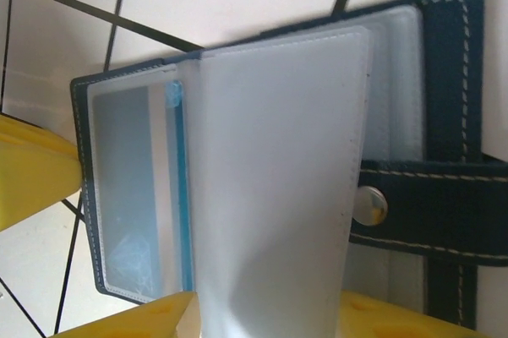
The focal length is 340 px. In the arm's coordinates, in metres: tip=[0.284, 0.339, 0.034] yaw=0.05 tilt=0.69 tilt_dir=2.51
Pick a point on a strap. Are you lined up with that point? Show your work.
Strap: pixel (453, 212)
Going straight down, the gripper lands at: (272, 299)
Gap right in the image ~ 0.046 m
Gap up in the image ~ 0.028 m
Image right, in the arm's axes = (cos(yaw), sin(yaw)) = (cos(0.05), sin(0.05)) = (0.999, 0.050)
Image up, in the arm's axes = (-sin(yaw), cos(yaw)) = (-0.050, 0.999)
Move = gap right * image right + gap up * image up = 0.046 * (0.999, 0.050) + 0.028 * (-0.050, 0.999) = (0.045, 0.030) m
New position = tip + move = (0.284, 0.339) + (0.045, 0.030) = (0.329, 0.369) m
Distance to move = sqrt(0.045**2 + 0.030**2) = 0.054 m
Lined up (within 0.02 m)? 0.054 >= 0.02, so no
